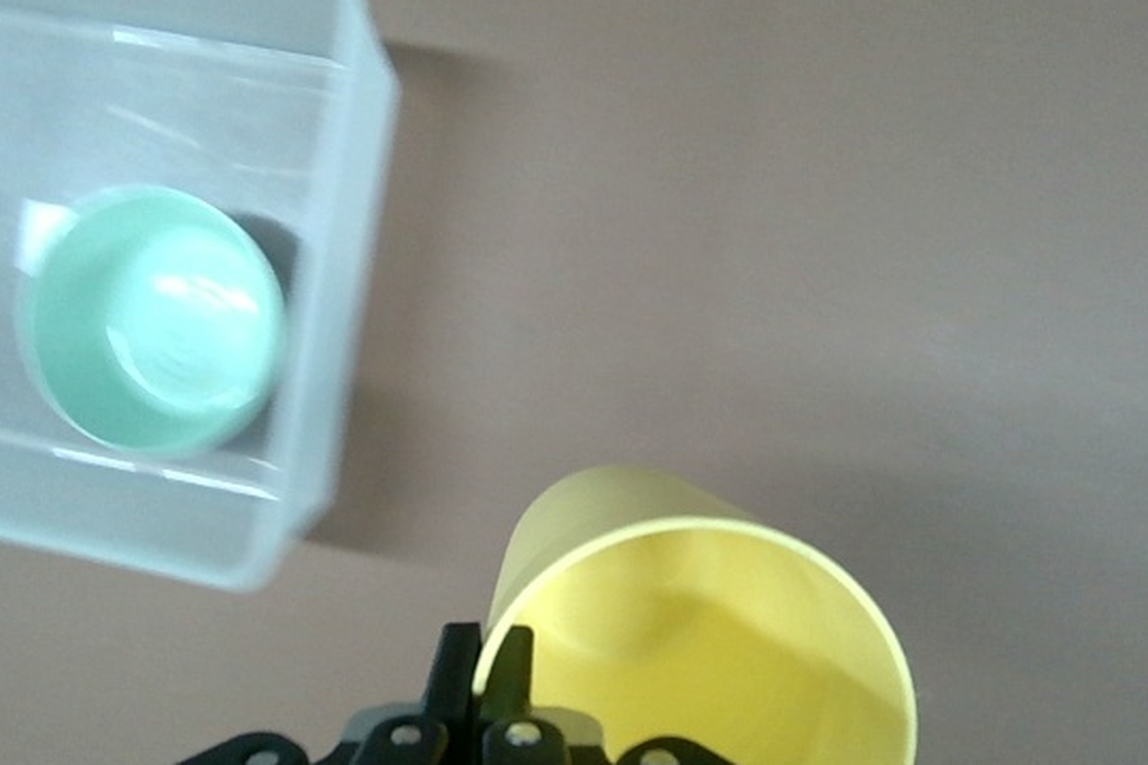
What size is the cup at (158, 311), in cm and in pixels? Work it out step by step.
Real size ≈ 12.2 cm
Edge pixels: (95, 439), (211, 207)
Apparent size = √((211 − 95)² + (439 − 207)²) = 259 px
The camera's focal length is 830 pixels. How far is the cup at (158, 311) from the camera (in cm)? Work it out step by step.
Distance from the camera = focal length × real size / apparent size = 830 × 12.2 / 259 = 39.1 cm
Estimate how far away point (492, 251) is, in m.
0.397
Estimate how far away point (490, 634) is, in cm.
14.2
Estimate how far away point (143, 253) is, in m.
0.410
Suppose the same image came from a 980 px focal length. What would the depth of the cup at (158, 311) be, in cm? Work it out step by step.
Distance from the camera = focal length × real size / apparent size = 980 × 12.2 / 259 = 46.2 cm
